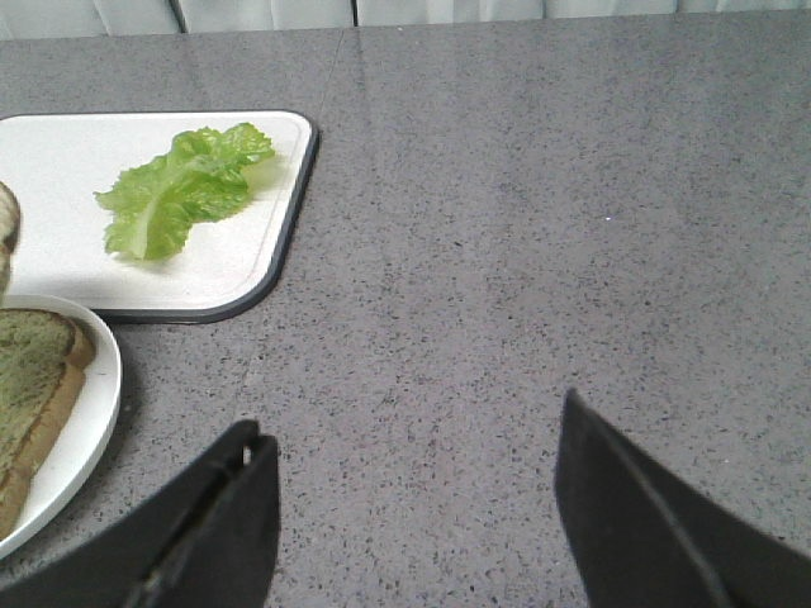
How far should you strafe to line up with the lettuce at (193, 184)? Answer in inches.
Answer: Roughly 6.2 inches to the left for the lettuce at (193, 184).
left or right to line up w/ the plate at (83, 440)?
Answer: Pretty sure it's left.
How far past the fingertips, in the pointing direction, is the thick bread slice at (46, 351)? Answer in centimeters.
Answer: 21.4 centimeters or so.
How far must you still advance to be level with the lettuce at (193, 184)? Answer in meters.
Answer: 0.352 meters ahead.
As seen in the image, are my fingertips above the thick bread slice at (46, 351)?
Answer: No.
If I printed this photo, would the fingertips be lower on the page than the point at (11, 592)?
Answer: No.
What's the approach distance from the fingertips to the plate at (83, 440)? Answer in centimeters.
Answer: Something like 17.9 centimeters.
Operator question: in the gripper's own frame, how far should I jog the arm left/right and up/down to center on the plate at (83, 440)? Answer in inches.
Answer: To center the plate at (83, 440) on the tool axis, the gripper moves 6.7 inches to the left and 4.6 inches down.
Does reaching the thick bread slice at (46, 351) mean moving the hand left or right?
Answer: I'm going with left.
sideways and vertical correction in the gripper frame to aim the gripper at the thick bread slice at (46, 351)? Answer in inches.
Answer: The alignment correction needed for the thick bread slice at (46, 351) in the gripper's own frame is 7.9 inches to the left and 3.3 inches down.
